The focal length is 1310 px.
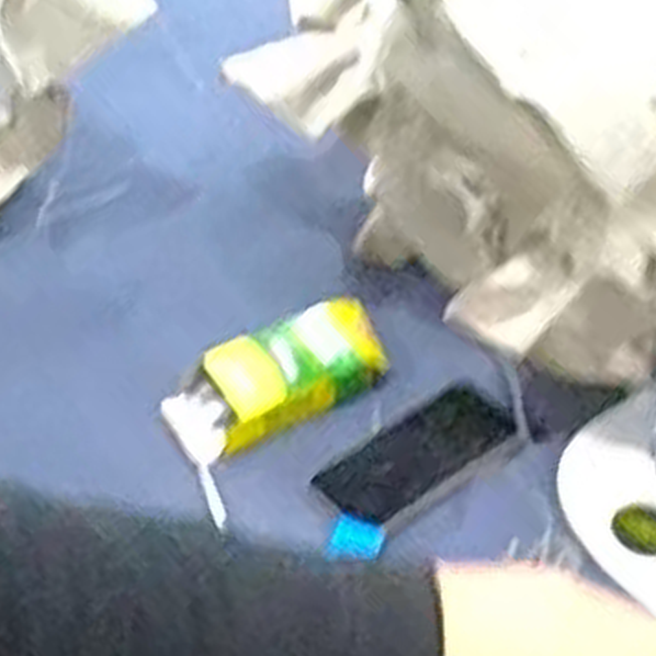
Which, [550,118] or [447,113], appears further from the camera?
[447,113]

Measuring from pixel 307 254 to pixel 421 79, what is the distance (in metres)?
0.27

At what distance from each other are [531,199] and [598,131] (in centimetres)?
13.5

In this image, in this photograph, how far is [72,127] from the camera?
1.18 meters

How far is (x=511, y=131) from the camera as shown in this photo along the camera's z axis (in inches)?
36.86

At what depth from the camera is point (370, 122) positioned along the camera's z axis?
1059 millimetres

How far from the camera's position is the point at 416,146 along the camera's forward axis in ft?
3.31

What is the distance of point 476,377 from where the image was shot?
3.328 ft

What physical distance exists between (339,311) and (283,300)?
199mm

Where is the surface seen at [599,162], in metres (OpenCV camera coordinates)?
(0.169, -0.103, 0.817)

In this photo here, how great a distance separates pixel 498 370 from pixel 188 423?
245mm

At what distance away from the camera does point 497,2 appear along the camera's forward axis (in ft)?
2.80

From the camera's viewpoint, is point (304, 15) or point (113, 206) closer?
point (304, 15)

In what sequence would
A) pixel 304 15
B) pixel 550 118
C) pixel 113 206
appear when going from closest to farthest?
pixel 550 118
pixel 304 15
pixel 113 206

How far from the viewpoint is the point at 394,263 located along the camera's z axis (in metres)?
1.14

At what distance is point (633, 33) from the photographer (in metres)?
0.81

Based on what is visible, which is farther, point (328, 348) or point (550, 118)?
point (328, 348)

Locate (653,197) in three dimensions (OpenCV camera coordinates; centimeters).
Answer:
(20.7, -8.3, 83.8)

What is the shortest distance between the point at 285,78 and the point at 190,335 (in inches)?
10.98

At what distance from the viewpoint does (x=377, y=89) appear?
1.05 metres

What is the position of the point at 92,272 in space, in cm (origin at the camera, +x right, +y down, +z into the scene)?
(-22.2, -5.2, 123.2)

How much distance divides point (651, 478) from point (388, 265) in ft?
1.04

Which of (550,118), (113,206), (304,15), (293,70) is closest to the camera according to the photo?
(550,118)
